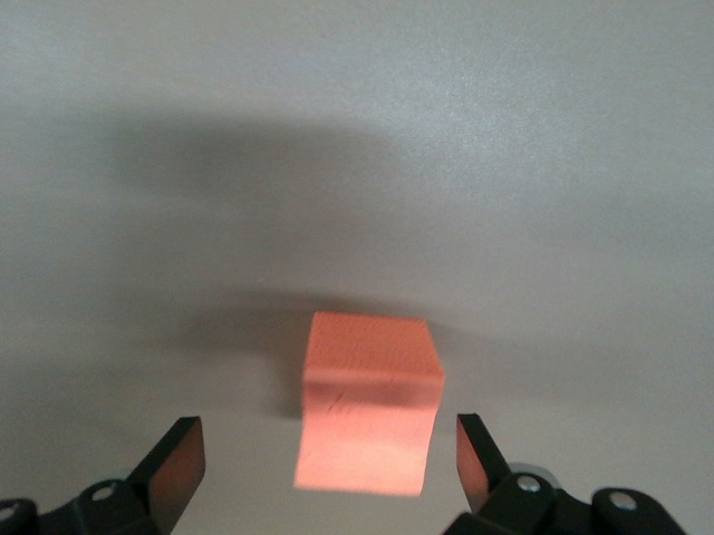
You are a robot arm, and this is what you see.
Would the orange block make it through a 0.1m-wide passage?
Yep.
